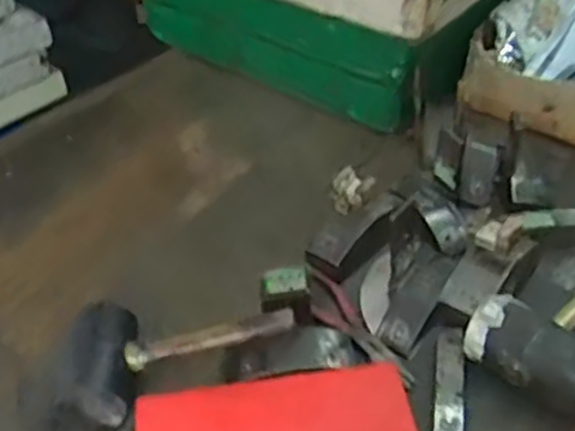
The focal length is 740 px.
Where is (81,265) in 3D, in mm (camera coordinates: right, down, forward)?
(-231, 56, 820)

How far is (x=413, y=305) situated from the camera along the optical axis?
2.602 ft

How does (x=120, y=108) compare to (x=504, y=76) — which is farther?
(x=120, y=108)

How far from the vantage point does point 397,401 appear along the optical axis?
0.706 metres

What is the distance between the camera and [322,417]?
682 mm

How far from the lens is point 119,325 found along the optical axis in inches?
28.99

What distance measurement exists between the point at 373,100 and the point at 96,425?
62.9 centimetres

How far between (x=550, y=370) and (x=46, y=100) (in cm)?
219.3

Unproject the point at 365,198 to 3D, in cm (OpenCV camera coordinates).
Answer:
(8.8, -1.9, 83.9)

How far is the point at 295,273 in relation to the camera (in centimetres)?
71.3

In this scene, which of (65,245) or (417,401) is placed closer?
(417,401)

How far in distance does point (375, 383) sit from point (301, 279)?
0.125 m

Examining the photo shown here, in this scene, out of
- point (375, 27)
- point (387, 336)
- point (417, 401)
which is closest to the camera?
point (417, 401)

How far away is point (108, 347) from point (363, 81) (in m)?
0.565

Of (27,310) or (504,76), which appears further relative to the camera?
(504,76)

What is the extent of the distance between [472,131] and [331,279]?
38.0cm

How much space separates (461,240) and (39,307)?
49.9cm

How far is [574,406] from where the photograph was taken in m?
0.731

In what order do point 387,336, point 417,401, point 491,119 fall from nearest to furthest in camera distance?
point 417,401 < point 387,336 < point 491,119

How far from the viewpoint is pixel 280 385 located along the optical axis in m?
0.712

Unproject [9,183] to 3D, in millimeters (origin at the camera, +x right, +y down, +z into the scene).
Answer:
(-410, -48, 1078)

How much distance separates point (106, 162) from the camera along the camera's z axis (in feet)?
3.702

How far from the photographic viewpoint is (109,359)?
2.342 ft
